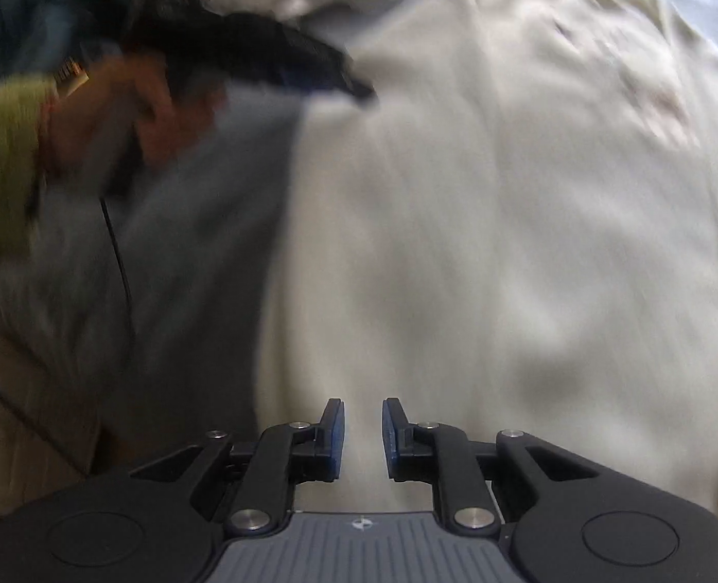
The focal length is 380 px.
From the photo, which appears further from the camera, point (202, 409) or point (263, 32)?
point (202, 409)

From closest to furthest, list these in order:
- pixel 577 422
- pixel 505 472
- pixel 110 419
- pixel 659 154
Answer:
pixel 505 472 < pixel 577 422 < pixel 659 154 < pixel 110 419

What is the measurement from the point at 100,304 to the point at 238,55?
0.259m

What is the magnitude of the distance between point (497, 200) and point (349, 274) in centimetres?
9.9

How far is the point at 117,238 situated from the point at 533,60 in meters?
0.415

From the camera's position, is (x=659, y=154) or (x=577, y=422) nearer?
(x=577, y=422)

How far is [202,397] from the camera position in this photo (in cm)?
23.1

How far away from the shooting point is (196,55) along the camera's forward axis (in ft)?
0.538

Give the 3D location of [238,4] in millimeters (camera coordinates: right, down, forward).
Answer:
(-188, -453, 456)

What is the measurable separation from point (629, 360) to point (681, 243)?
0.274 ft

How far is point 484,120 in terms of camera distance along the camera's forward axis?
0.785ft

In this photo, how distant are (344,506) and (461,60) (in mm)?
332

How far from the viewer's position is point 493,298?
0.633ft

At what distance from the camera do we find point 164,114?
0.574ft

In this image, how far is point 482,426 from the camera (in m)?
0.172

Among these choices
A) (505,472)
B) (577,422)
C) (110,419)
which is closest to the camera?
(505,472)

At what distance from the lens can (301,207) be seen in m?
0.258

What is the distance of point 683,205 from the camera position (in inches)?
6.80

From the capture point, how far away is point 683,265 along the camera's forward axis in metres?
0.162

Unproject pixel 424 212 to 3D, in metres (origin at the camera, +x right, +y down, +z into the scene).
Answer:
(0.039, -0.047, 0.223)

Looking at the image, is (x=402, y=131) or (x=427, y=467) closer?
(x=427, y=467)

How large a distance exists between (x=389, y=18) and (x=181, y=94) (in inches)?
11.70

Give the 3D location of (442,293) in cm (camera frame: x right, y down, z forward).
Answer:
(4.5, 0.1, 20.2)
